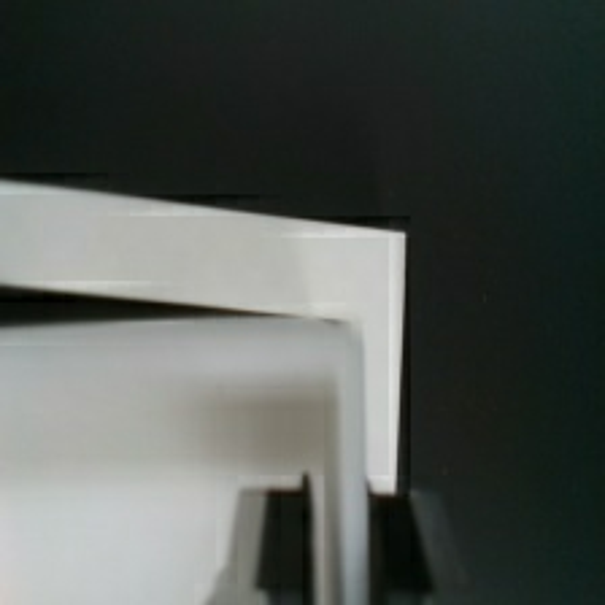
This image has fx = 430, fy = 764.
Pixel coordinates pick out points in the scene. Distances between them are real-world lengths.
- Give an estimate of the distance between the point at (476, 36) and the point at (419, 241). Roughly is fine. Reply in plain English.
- ~6 cm
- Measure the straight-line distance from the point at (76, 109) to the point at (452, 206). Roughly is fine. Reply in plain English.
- Just about 16 cm.
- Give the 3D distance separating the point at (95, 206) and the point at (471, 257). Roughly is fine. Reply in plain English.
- It's about 16 cm.
